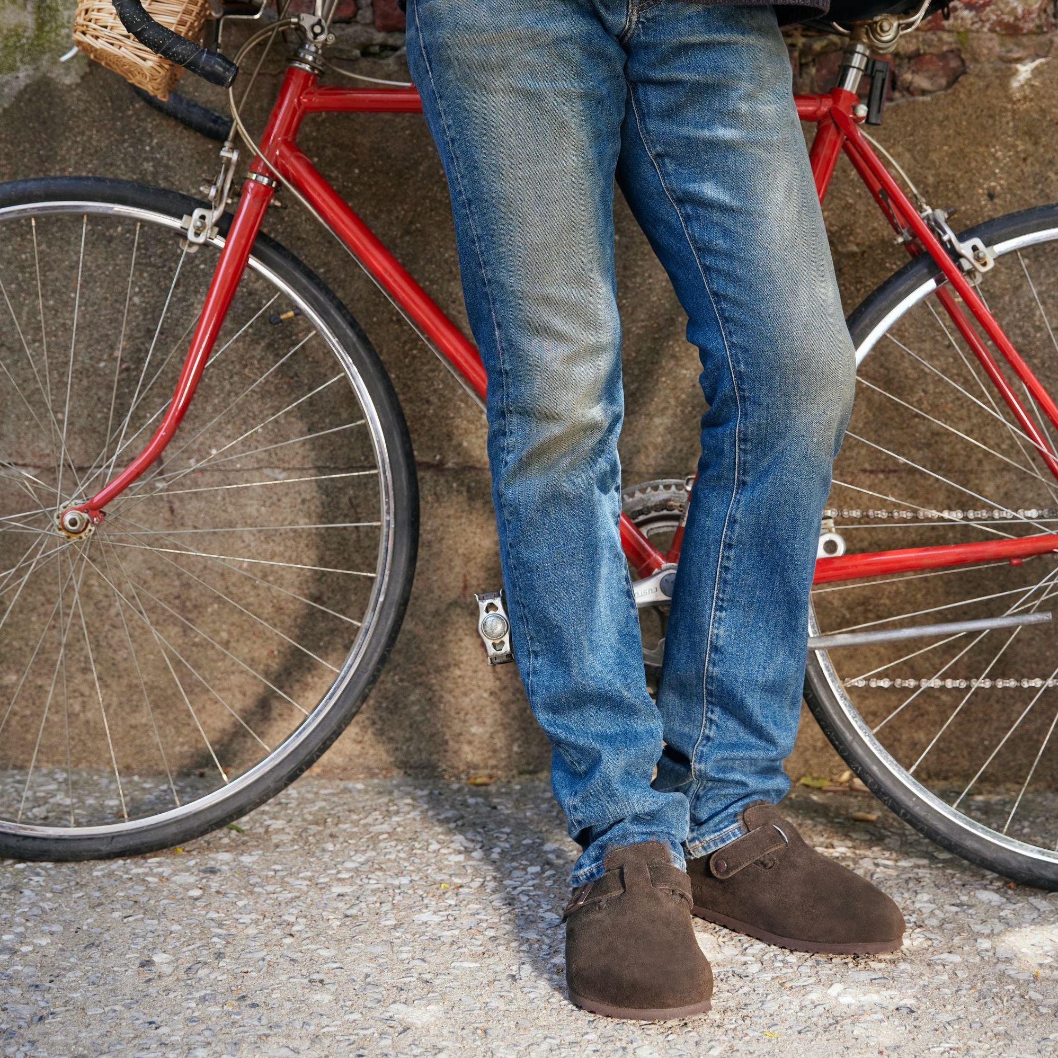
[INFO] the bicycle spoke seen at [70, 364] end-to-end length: 0.31m
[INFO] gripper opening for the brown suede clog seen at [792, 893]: 0.09m
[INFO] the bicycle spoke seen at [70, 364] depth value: 1.67m
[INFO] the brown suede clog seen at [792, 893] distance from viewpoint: 1.37m
